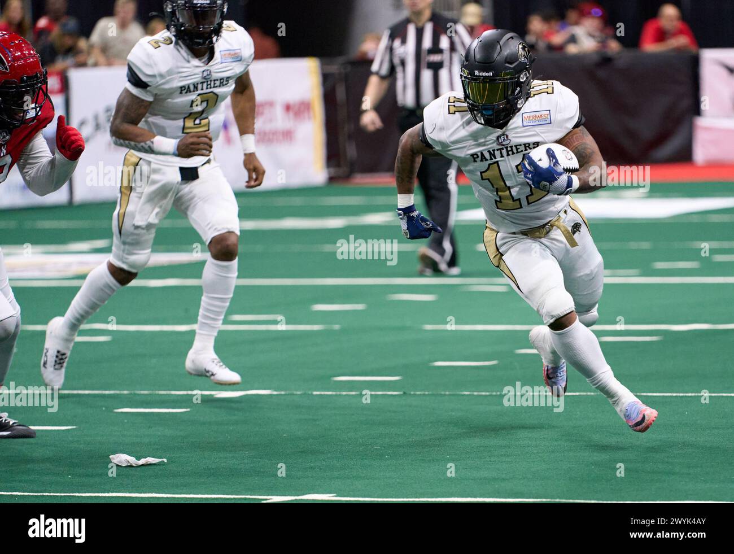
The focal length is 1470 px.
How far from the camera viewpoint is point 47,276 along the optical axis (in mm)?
13117

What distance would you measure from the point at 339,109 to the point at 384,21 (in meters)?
5.50

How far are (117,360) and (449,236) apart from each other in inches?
159

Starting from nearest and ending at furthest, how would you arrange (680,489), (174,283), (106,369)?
(680,489)
(106,369)
(174,283)

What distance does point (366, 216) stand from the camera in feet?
56.3

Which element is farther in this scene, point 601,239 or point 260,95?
point 260,95

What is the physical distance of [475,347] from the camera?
9.52 m

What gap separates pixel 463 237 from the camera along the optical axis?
50.0 ft

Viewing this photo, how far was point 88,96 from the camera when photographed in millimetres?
18406

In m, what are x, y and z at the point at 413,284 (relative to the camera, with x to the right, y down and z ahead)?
(0.39, 0.06, 12.44)

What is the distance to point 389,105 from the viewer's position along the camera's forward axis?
2086 centimetres

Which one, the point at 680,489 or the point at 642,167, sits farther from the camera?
the point at 642,167

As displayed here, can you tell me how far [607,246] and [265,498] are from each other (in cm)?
907

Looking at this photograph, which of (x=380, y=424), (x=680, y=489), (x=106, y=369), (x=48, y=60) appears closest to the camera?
(x=680, y=489)

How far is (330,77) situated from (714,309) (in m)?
11.4

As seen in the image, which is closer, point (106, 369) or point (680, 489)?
point (680, 489)

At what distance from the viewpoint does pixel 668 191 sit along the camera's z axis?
1917 centimetres

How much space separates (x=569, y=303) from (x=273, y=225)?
10.3 meters

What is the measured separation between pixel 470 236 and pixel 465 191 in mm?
4567

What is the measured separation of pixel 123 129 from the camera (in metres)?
8.28

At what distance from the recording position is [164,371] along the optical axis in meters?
8.95

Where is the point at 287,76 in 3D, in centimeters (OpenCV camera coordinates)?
(-110, -279, 2044)
